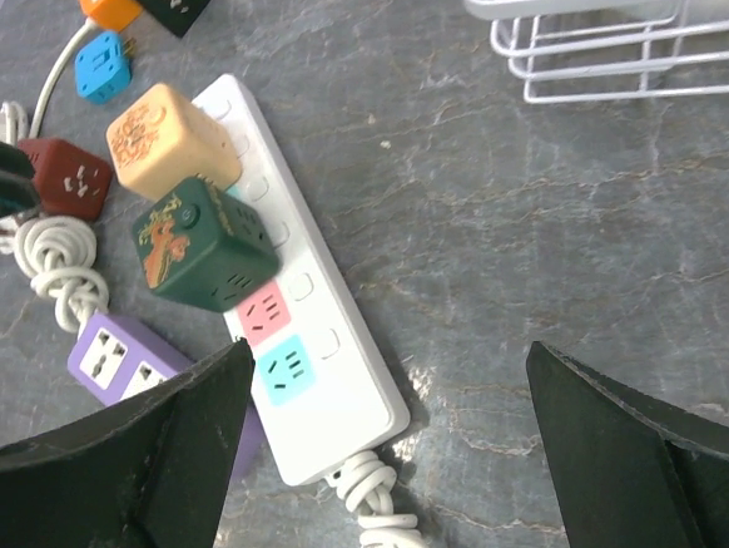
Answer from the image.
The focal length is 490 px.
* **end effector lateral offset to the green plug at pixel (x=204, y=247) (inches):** 4 left
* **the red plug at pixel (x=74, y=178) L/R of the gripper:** left
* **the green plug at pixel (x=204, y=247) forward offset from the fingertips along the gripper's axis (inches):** 4
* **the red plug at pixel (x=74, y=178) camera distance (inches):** 16
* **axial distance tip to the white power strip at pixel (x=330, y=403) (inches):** 2
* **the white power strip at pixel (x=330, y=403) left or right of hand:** left
